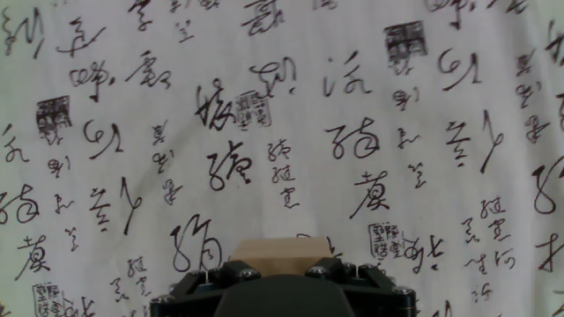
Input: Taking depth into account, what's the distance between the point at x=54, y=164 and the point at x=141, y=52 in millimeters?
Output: 121
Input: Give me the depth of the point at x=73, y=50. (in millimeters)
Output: 335
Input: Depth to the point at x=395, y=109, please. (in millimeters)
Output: 321
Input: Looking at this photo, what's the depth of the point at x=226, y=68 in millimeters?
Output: 327
